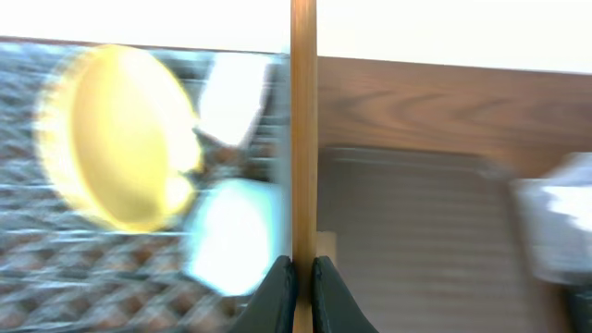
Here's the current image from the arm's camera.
Tell me the distance from the viewpoint to point (201, 19). Measure in inches.

17.3 inches.

Tell me the distance from the viewpoint to point (541, 181). Measure in inches.

16.6 inches.

Tell me the distance from the viewpoint to point (474, 67). Measure in inches.

20.4 inches.

Tell me the distance from the viewpoint to point (399, 30). Measure in inches.

17.7 inches.

Tell me the distance from the viewpoint to point (156, 86). Measure in inches.

13.3 inches.

Tell me the distance from the viewpoint to point (112, 77). Measure in inches.

11.3 inches.

From the camera, how far is point (158, 310), in inches?

12.8 inches.

